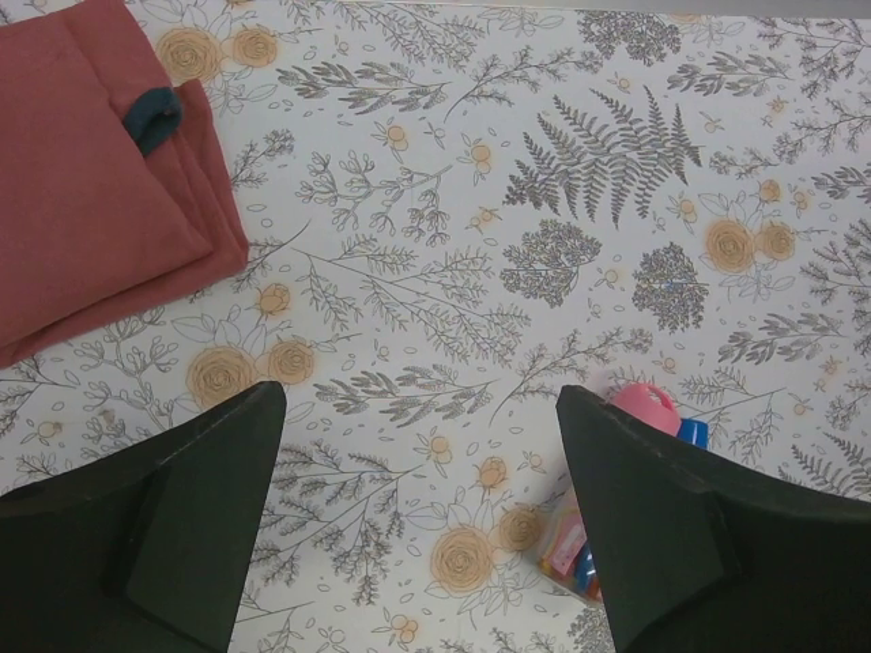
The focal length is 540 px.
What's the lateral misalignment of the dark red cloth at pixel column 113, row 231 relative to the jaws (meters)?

It's 0.167 m left.

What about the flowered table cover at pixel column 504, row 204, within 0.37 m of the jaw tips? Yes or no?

yes

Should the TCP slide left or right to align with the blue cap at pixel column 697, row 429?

Right, no doubt.

